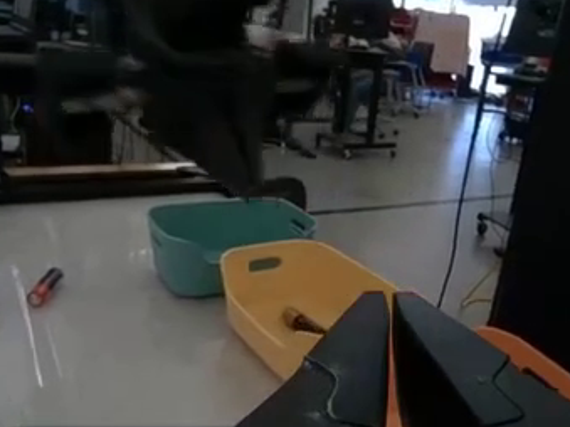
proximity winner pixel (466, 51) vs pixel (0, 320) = pixel (0, 320)
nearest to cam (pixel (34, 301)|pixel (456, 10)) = pixel (34, 301)
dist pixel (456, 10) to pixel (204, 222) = 540.5 cm
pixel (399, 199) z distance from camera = 385.6 cm
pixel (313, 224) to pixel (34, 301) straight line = 26.0 cm
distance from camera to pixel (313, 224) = 55.6 cm
